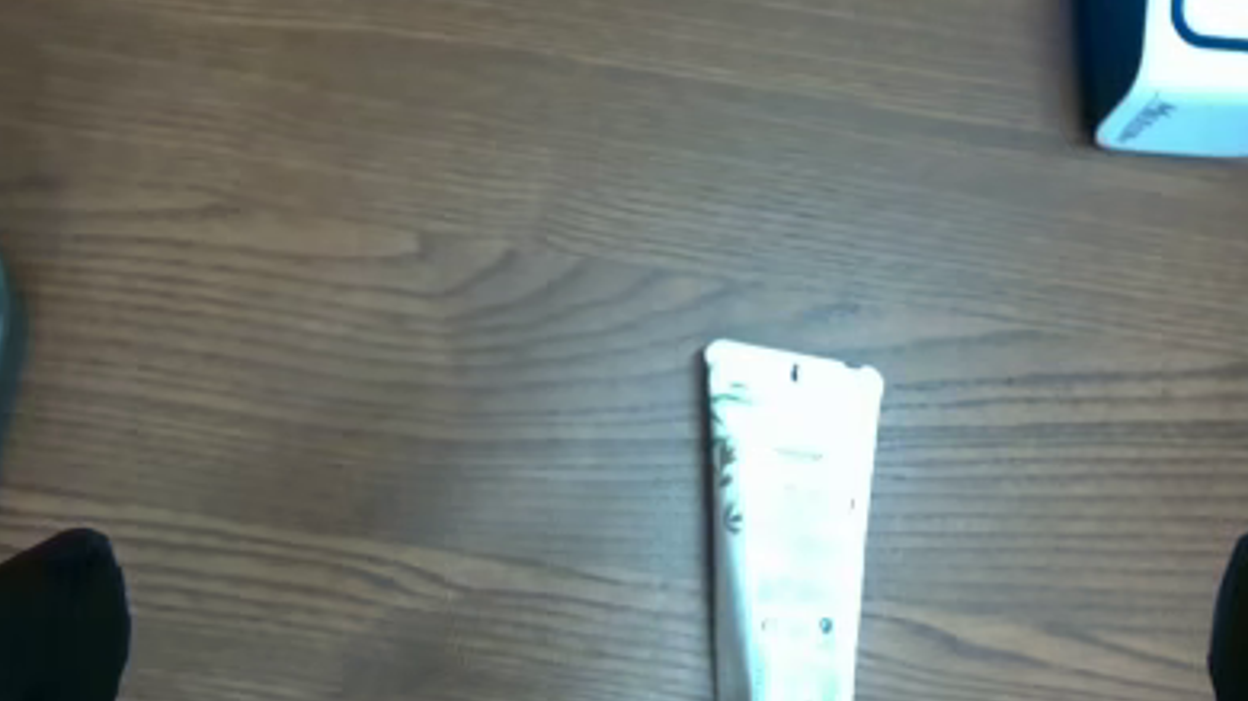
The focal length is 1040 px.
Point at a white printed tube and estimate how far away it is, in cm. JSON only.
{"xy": [795, 401], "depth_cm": 42.1}
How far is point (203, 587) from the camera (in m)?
0.386
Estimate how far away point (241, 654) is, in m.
0.381
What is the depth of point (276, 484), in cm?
40.0
